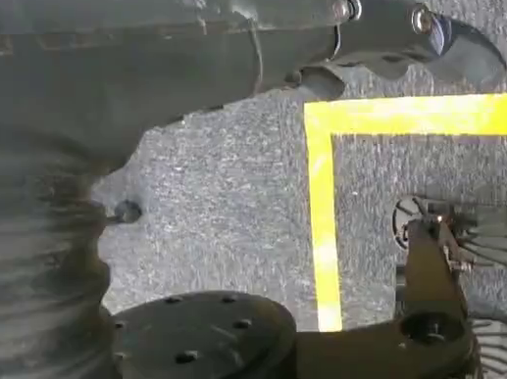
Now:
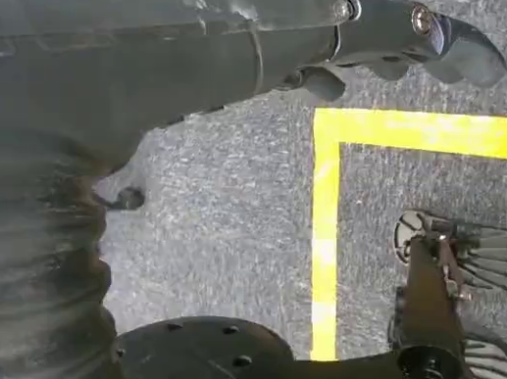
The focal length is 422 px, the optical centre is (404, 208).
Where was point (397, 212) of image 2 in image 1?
[393, 198]
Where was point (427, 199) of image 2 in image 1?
[422, 183]
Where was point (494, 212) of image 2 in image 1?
[489, 189]
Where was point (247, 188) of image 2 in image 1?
[243, 190]
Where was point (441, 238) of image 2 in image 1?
[439, 219]
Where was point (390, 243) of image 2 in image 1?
[389, 231]
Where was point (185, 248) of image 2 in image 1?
[186, 257]
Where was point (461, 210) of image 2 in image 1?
[456, 190]
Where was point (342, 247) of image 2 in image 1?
[342, 240]
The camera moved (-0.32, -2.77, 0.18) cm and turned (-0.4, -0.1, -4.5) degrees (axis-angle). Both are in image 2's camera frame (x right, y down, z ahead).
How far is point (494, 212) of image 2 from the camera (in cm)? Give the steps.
Same point in image 1: (489, 189)
Lens distortion: small
With the camera's turn undone = (489, 189) rotated by (0.4, 0.1, 4.5) degrees = (491, 193)
Parallax in y = 193 − 212 = -19 px
Pixels from centre = 193 − 208 = -15 px
Depth = (focal length × move down − pixels from centre × move ahead) / parallax = (422 × (-2.77) − (-15) × 0.18) / (-19) = (-1168.94 − (-2.7)) / (-19) = -1166.24 / (-19) = 61.4 cm
